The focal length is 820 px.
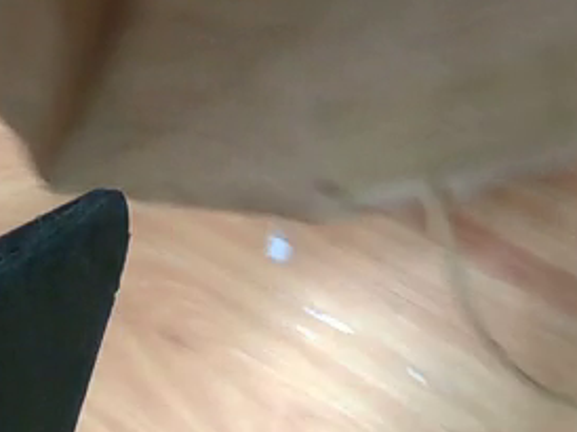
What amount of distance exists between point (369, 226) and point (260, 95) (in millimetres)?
72

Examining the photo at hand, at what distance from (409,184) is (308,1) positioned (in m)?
0.11

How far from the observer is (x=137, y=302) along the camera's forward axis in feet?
1.22

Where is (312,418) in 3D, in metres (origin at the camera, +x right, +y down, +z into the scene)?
(0.011, 0.078, 0.335)

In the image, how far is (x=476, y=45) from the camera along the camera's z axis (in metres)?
0.31

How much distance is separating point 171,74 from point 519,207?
144 mm

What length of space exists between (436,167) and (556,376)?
9.7 centimetres

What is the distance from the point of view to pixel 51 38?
25.8cm

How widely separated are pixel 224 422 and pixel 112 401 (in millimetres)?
52

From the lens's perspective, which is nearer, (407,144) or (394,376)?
(407,144)

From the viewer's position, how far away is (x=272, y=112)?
307mm

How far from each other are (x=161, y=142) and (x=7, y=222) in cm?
14.5

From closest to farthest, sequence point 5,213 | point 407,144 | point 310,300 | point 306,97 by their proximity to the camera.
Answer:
point 407,144, point 306,97, point 310,300, point 5,213

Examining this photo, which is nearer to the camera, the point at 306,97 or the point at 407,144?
the point at 407,144

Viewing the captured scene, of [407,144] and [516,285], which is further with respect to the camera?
[516,285]

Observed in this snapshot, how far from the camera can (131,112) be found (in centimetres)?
29.4

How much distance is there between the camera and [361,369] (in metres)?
0.33

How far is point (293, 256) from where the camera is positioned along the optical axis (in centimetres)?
35.0

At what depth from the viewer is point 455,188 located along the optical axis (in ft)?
0.87

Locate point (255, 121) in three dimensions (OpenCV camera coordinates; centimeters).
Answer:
(-1.2, -3.5, 30.5)

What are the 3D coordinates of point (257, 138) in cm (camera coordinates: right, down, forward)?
(-1.1, -2.9, 30.0)

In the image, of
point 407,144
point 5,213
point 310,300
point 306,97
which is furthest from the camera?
point 5,213

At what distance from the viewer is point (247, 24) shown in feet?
1.10
